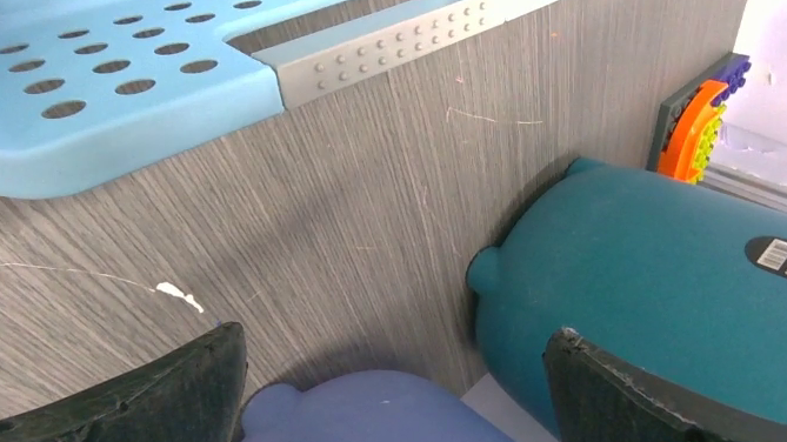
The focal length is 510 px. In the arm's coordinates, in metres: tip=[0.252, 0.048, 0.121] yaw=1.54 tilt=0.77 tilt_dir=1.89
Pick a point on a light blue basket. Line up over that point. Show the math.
Light blue basket: pixel (81, 76)
Going straight down, the gripper lands at: (222, 198)
Gap right in the picture ≈ -0.046 m
Gap up in the picture ≈ 0.071 m
Picture right, in the arm's axes = (cos(yaw), sin(yaw)) = (cos(1.54), sin(1.54)) = (0.031, 1.000)
Picture up, in the arm's axes = (-sin(yaw), cos(yaw)) = (-1.000, 0.031)
Move = gap right × picture right + gap up × picture up = -0.046 × (0.031, 1.000) + 0.071 × (-1.000, 0.031) = (-0.072, -0.044) m
Goal = tip + move = (0.252, 0.048) + (-0.072, -0.044) = (0.180, 0.004) m
Distance to move = √((-0.072)² + (-0.044)²) = 0.084 m
Lined up already (within 0.02 m)? 0.084 ≥ 0.02, so no
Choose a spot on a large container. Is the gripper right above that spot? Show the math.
Large container: pixel (744, 300)
Going straight down, the gripper lands at: (222, 198)
Gap right in the picture ≈ 0.194 m
Gap up in the picture ≈ -0.065 m
Picture right, in the arm's axes = (cos(yaw), sin(yaw)) = (cos(1.54), sin(1.54)) = (0.031, 1.000)
Picture up, in the arm's axes = (-sin(yaw), cos(yaw)) = (-1.000, 0.031)
Move = gap right × picture right + gap up × picture up = 0.194 × (0.031, 1.000) + (-0.065) × (-1.000, 0.031) = (0.071, 0.192) m
Goal = tip + move = (0.252, 0.048) + (0.071, 0.192) = (0.323, 0.240) m
Distance to move = √(0.071² + 0.192²) = 0.205 m
Lined up (within 0.02 m)? 0.205 ≥ 0.02, so no
